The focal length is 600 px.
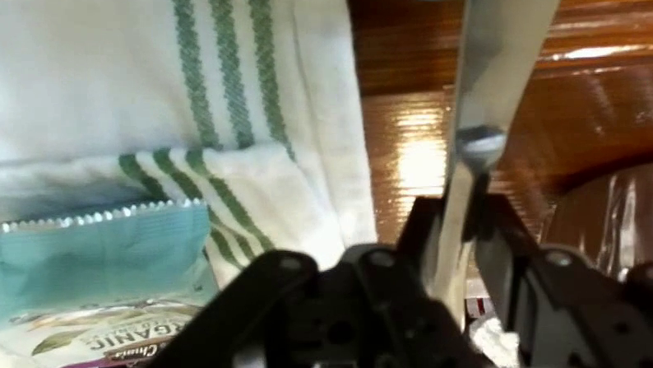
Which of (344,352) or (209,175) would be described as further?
(209,175)

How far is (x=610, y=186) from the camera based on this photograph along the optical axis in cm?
22.8

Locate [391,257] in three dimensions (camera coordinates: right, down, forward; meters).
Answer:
(0.014, 0.015, 0.126)

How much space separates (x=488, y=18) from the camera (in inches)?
4.57

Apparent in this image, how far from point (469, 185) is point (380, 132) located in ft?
0.234

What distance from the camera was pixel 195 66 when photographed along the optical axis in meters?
0.191

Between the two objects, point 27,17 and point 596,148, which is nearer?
point 27,17

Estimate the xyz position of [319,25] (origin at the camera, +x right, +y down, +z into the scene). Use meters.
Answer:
(-0.002, -0.048, 0.181)

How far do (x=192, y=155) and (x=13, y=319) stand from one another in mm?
82

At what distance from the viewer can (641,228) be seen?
20.4 cm

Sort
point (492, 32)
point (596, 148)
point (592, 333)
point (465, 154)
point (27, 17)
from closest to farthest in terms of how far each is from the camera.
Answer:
1. point (592, 333)
2. point (492, 32)
3. point (465, 154)
4. point (27, 17)
5. point (596, 148)

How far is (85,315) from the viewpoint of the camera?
0.754 feet

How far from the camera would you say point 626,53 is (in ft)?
0.606

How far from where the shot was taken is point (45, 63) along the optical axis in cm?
19.6

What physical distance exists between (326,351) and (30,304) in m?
0.130

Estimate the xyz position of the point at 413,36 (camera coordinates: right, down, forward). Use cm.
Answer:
(2.8, -4.7, 19.3)

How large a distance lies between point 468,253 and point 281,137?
7.5 cm

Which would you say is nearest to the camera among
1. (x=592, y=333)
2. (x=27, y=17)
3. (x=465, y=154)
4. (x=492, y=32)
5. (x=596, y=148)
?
(x=592, y=333)

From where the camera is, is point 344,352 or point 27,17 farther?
point 27,17

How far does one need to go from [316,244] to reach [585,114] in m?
0.131

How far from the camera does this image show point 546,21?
0.382 ft

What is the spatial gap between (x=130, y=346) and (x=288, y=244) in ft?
0.289

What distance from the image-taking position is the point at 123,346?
28.4 cm
